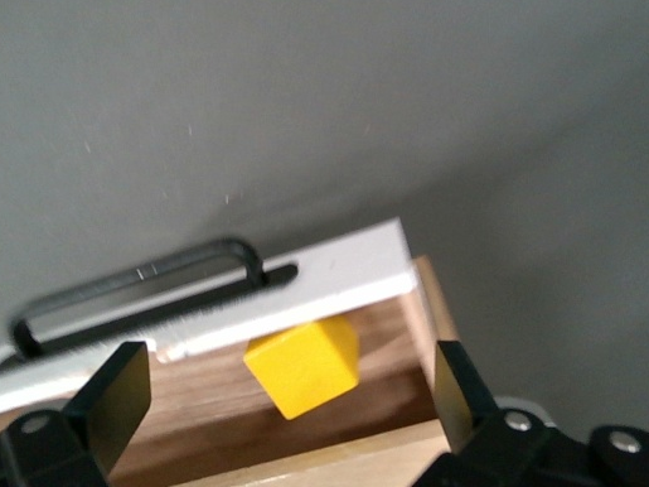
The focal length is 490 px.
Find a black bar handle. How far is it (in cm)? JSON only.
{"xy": [219, 247], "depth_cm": 27.6}
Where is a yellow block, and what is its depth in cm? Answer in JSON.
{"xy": [304, 366], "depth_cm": 27.4}
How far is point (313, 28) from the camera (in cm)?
38.6
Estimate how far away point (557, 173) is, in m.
0.41
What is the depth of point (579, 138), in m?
0.40
